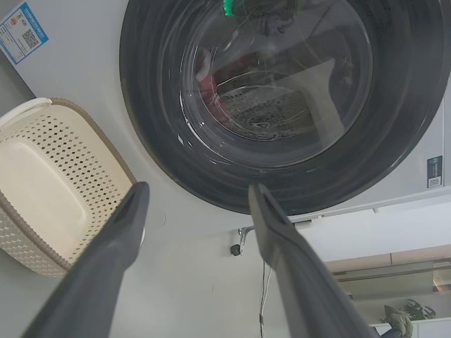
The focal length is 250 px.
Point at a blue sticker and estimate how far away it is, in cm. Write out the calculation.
Pixel: (19, 34)
Opposite edges: (8, 17), (33, 50)
Size in pixels = √((33 − 8)² + (50 − 17)²) = 41 px
Actual size ≈ 5.9 cm
Distance from the camera = focal length × actual size / size in pixels = 250 × 5.9 / 41 = 36.0 cm
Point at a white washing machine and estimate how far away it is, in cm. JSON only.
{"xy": [322, 83], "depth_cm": 38.7}
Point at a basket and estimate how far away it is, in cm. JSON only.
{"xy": [44, 180], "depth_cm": 46.5}
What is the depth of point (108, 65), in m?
0.39
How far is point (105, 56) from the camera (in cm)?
38.1
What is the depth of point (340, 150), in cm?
39.1
